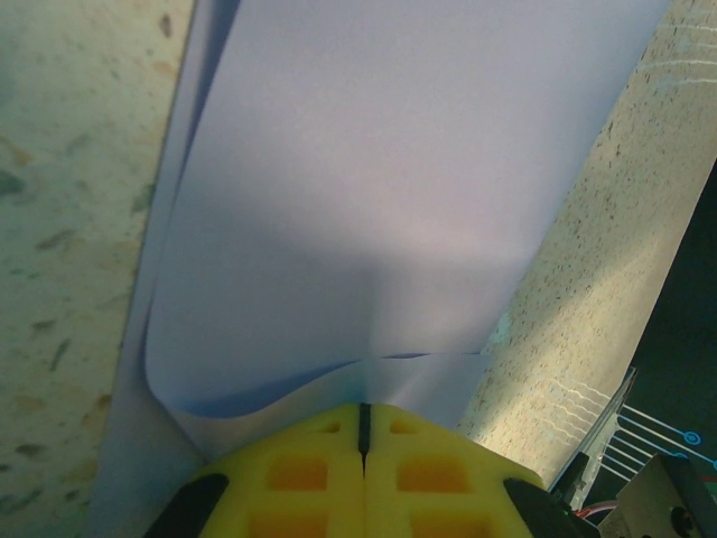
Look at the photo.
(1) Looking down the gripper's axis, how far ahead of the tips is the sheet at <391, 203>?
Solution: 8 mm
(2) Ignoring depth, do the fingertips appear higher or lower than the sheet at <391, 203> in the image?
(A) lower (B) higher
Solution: (A)
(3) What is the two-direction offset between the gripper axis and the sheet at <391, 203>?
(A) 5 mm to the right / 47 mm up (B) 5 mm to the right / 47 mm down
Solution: (A)
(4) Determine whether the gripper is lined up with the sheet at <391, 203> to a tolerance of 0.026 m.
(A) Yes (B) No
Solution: (B)
